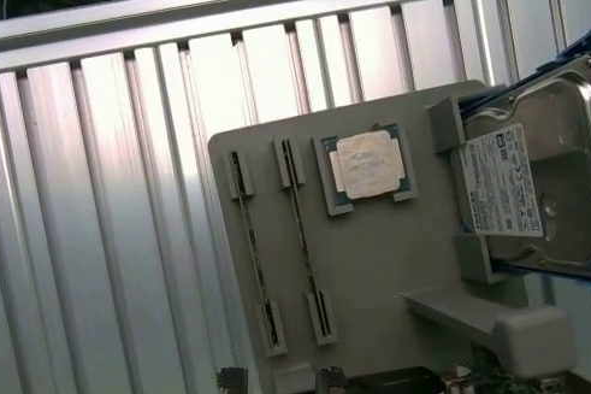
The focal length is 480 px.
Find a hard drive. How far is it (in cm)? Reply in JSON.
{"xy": [549, 176], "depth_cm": 23.4}
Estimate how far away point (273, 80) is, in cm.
34.6
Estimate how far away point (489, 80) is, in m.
0.350
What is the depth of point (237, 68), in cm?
34.5
